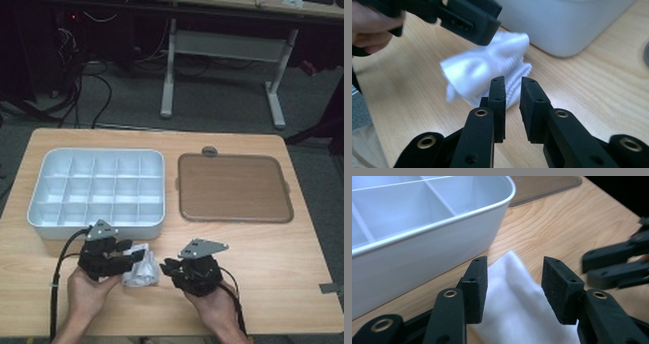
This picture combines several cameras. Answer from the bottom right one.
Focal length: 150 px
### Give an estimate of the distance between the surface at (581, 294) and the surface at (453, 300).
I get 6.1 cm.

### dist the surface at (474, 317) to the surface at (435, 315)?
About 2.8 cm.

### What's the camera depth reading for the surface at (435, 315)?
About 5.7 cm.

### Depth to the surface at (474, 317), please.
Close to 8.1 cm.

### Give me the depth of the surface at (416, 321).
6.5 cm.

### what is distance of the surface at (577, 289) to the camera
Its depth is about 7.4 cm.

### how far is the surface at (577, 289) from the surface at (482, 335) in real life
That's roughly 15.9 cm.

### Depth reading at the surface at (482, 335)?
19.6 cm or so.

